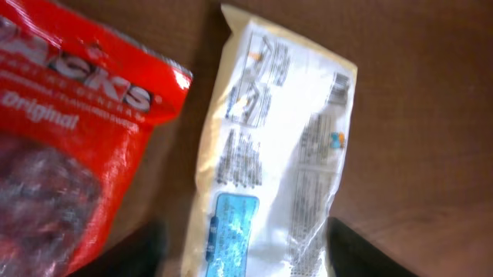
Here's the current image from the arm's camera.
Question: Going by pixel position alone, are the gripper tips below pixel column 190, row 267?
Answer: No.

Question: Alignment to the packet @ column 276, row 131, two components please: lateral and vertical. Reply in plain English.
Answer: To aim the arm at the packet @ column 276, row 131, jog it 2.2 cm right and 0.1 cm up.

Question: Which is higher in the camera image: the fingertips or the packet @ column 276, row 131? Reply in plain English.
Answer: The packet @ column 276, row 131 is higher in the camera image.

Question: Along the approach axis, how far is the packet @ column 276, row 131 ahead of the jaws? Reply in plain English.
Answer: Ignoring sideways offset, the packet @ column 276, row 131 is ahead of the fingertips along the tool axis by 9.4 cm.

